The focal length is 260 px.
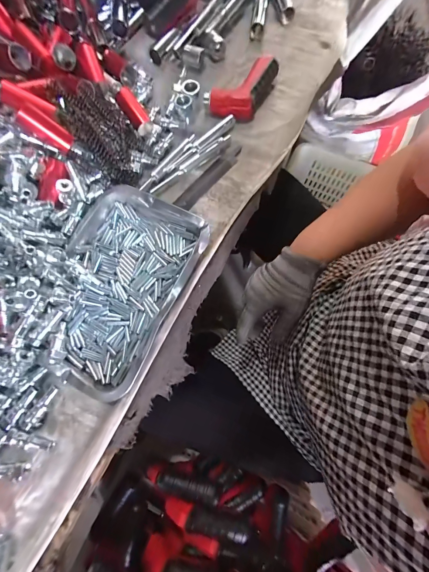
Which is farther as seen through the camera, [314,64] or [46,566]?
[314,64]

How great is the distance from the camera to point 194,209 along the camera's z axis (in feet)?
1.324

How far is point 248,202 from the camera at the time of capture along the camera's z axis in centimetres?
38.7

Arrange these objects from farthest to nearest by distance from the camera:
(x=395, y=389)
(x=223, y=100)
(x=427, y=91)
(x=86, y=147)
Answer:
(x=427, y=91) → (x=223, y=100) → (x=86, y=147) → (x=395, y=389)

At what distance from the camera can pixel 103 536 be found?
0.452 metres

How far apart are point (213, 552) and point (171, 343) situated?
34.1 centimetres

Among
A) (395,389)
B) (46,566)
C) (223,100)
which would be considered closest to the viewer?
(395,389)

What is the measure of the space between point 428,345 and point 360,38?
2.271ft

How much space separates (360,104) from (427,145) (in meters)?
0.452

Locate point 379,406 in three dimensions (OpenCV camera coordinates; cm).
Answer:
(12.5, 9.1, 19.7)

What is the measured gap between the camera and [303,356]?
1.008 ft

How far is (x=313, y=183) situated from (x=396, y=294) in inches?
32.58

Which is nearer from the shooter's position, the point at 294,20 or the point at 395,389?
the point at 395,389

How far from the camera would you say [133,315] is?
0.344 metres

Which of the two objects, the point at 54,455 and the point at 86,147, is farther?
the point at 86,147

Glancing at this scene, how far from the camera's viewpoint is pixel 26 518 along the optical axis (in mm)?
289

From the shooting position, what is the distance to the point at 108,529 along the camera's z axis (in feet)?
1.543

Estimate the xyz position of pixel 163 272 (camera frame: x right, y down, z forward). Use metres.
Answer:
(-0.071, -0.018, 0.359)

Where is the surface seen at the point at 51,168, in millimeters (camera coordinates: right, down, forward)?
(-234, -168, 374)

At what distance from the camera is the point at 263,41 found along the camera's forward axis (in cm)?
49.1

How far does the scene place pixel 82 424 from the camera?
318mm

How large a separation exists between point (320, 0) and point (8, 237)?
28.42 inches

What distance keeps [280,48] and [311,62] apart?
64mm
